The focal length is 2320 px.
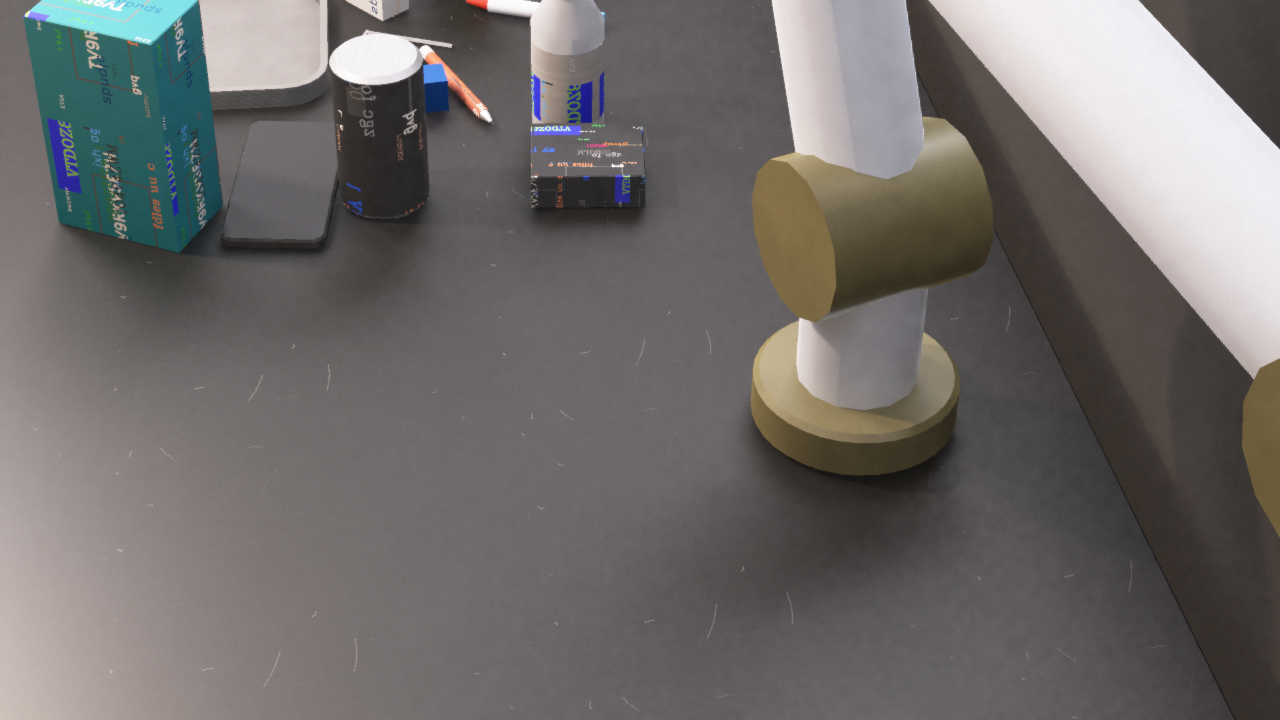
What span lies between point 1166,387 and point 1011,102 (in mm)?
363

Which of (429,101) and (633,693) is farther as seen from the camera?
(429,101)

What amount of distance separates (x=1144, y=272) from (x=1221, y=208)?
1.737 feet

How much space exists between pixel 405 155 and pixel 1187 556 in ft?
2.013

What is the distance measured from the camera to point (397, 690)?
1330 mm

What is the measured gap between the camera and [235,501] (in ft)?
4.769

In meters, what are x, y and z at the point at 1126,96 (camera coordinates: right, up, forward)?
(0.233, 0.126, 1.108)

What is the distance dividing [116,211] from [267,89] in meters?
0.197

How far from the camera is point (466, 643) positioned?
1.360 metres

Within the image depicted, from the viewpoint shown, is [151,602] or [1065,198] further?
[1065,198]

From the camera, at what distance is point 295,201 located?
169.7cm

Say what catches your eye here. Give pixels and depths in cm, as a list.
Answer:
- pen (458, 86): 182.2 cm
- box (127, 116): 159.7 cm

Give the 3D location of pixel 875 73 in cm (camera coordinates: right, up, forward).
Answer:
(13.9, 16.9, 137.0)

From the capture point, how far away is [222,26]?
1900 mm

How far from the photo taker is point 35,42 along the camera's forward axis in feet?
5.209

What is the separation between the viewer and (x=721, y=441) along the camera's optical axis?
1506 millimetres

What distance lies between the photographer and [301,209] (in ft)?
5.542

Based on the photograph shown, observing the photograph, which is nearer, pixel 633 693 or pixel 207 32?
pixel 633 693
